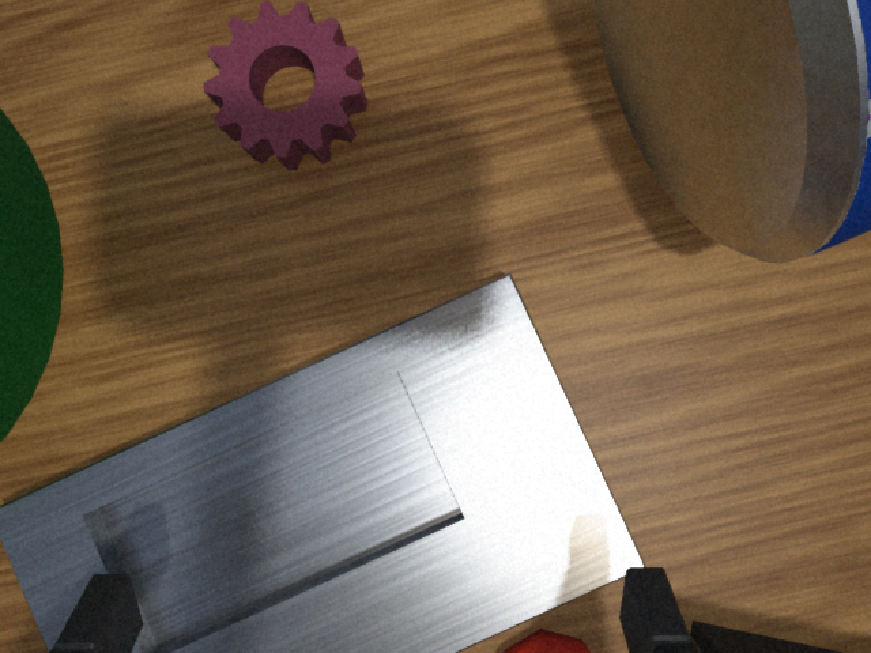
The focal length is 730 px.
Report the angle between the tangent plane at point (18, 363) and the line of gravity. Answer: 0°
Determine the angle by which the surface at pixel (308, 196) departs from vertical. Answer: 90°
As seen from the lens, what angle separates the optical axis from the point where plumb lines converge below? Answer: 2°
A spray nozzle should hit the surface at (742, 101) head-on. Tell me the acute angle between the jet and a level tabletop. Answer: 0°
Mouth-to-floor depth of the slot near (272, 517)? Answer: 0.007m
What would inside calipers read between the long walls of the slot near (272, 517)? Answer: 0.032m
